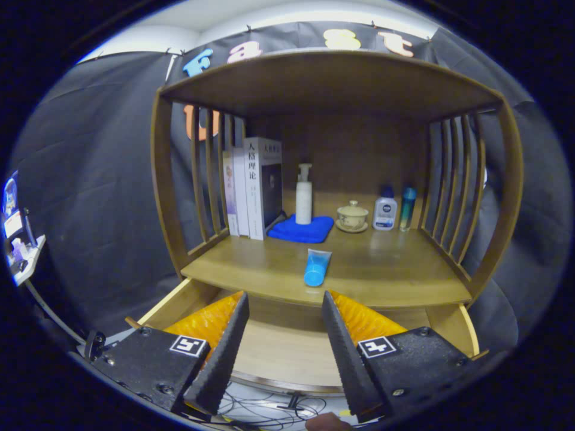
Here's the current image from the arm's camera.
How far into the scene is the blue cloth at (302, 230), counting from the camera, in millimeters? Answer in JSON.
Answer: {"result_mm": 470}
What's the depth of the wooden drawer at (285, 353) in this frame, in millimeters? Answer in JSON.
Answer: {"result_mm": 245}
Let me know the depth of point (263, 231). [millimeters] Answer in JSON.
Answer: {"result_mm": 458}
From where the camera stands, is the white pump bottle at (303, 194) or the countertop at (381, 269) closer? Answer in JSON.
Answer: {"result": "countertop"}
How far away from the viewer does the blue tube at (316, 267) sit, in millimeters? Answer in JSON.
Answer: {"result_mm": 287}
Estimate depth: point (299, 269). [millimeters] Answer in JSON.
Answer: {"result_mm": 328}
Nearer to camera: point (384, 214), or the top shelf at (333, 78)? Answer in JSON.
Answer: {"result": "top shelf at (333, 78)"}
